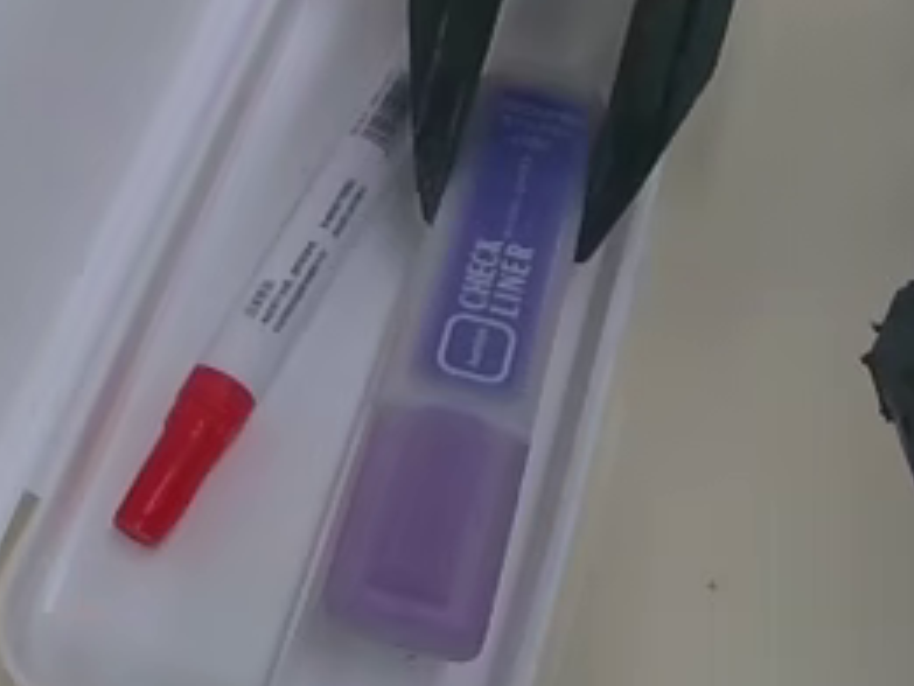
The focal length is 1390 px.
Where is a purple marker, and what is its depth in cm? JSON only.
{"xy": [414, 579], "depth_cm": 22.1}
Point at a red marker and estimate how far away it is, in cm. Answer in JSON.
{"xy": [243, 362], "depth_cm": 24.6}
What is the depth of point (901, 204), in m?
0.272
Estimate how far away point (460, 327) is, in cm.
24.4
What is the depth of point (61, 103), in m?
0.249
